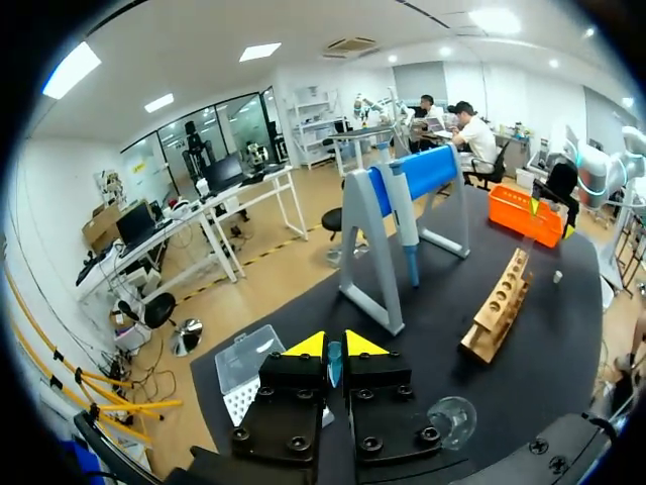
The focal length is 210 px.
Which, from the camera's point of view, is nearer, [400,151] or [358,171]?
[358,171]

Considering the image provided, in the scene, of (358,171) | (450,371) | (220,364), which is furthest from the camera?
(220,364)

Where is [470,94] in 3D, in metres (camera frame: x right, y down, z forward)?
(3.288, -3.799, 3.261)

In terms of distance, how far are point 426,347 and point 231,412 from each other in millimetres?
334

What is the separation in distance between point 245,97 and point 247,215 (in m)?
3.82

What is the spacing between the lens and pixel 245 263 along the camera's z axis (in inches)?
78.71

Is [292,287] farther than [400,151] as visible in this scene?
No

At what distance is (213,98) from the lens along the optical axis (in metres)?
3.65

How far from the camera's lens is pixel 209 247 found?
247.1 cm

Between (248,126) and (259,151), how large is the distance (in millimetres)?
4156

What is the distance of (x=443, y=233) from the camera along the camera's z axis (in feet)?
1.86

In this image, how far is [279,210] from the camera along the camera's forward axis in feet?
9.28

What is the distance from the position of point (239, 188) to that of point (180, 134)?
14.468 ft

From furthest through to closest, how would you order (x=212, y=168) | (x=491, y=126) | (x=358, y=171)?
1. (x=491, y=126)
2. (x=212, y=168)
3. (x=358, y=171)

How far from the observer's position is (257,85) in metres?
4.07

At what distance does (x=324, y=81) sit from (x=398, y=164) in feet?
17.08

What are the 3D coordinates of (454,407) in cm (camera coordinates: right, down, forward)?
(14.4, 18.3, 17.4)

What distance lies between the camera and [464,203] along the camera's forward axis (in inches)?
16.40

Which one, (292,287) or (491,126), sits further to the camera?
(491,126)

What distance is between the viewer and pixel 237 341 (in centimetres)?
36.9

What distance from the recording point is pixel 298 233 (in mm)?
2243

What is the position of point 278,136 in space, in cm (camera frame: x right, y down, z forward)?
(-149.9, -313.7, 505.7)

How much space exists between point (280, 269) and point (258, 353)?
150.8cm
